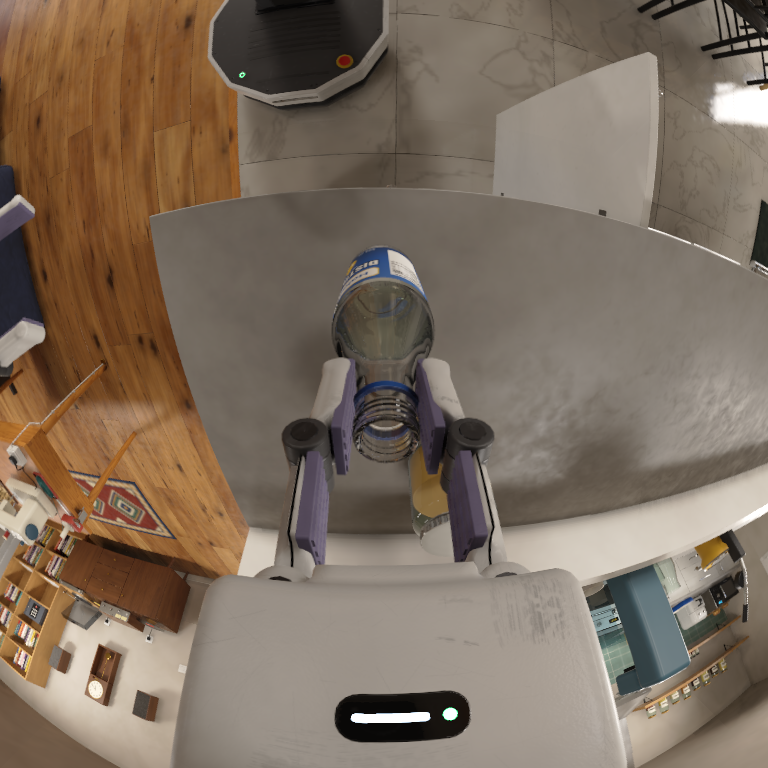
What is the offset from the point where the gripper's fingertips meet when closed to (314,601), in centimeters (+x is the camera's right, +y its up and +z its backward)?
(-1.2, -2.8, 9.0)

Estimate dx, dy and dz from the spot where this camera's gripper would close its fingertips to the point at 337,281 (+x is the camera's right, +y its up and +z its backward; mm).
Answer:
(-54, 125, -235)

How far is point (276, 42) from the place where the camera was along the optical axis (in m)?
0.58

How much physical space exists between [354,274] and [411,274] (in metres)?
0.04

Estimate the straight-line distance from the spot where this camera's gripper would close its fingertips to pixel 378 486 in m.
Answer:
0.46

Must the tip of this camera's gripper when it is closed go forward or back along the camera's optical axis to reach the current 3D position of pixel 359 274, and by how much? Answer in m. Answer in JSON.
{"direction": "forward", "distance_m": 0.086}

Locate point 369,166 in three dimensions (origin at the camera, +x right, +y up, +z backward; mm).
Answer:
(-52, 773, -1029)

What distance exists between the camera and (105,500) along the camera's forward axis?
2.19 metres

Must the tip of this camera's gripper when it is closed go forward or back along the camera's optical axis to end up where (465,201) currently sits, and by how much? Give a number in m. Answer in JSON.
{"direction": "forward", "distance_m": 0.185}

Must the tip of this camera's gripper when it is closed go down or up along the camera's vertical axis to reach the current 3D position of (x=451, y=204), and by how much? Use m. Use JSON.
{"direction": "up", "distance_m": 0.200}

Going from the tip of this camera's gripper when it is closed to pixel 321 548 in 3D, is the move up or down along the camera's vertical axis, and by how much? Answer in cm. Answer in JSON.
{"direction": "down", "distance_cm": 3.7}

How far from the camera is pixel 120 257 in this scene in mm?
1141

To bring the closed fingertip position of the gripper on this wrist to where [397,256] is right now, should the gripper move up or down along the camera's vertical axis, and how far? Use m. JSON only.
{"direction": "up", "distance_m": 0.113}

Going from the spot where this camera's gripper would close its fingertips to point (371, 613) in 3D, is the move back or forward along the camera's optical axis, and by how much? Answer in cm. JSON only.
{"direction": "back", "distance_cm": 9.1}

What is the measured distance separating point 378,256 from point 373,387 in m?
0.16

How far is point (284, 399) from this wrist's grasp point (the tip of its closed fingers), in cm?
35.5

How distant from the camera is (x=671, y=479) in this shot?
0.62 m

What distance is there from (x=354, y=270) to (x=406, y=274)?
4.5 centimetres

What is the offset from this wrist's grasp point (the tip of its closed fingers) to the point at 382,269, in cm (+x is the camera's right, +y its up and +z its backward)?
(-0.2, 8.4, -8.2)

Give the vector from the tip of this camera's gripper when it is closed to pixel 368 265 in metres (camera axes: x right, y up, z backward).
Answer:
(-0.012, 0.093, -0.099)
